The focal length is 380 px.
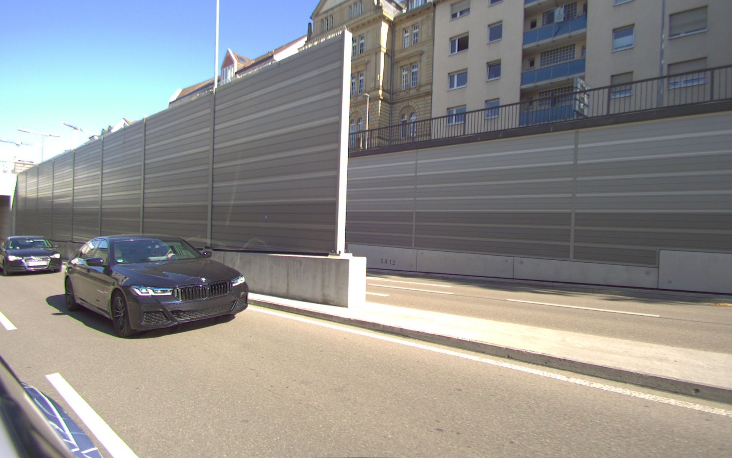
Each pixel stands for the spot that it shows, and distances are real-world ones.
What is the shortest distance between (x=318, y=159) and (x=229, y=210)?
343 cm

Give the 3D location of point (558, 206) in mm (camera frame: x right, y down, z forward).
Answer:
(6426, -679, 12333)

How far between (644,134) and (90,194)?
22.0 metres

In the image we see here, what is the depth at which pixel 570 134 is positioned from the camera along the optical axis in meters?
12.2

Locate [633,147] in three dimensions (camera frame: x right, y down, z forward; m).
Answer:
(7.91, -2.26, 11.03)

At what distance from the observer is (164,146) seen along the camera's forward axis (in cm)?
1232

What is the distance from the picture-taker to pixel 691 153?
33.4 ft

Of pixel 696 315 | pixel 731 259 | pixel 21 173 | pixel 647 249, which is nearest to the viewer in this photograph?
pixel 696 315

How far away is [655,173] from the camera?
1070cm

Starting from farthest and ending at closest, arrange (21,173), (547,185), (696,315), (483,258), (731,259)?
(21,173) > (483,258) > (547,185) > (731,259) > (696,315)

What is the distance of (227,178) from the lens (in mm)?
9641

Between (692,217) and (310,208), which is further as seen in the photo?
(692,217)

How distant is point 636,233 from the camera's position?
11.0 m

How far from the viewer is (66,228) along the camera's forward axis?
21.0 m

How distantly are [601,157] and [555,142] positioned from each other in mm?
1441

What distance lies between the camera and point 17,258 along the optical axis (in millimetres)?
14422

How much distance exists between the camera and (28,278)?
13744 mm

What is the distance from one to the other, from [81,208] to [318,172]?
17.5m

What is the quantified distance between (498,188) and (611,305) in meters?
5.87

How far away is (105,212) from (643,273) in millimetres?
19937

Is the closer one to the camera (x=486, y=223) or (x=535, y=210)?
(x=535, y=210)

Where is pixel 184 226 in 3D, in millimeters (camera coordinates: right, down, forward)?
(-5175, -26, 11189)

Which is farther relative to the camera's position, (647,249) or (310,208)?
(647,249)
